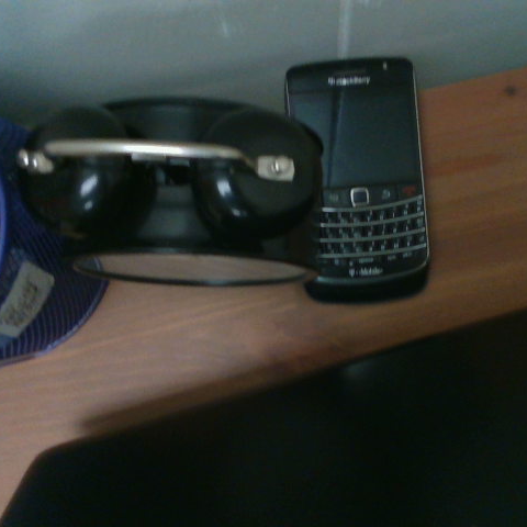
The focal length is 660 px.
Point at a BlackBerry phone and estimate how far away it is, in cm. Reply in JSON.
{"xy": [357, 101], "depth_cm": 29.0}
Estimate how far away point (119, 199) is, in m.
0.198
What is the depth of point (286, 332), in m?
0.299
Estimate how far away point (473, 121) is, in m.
0.301
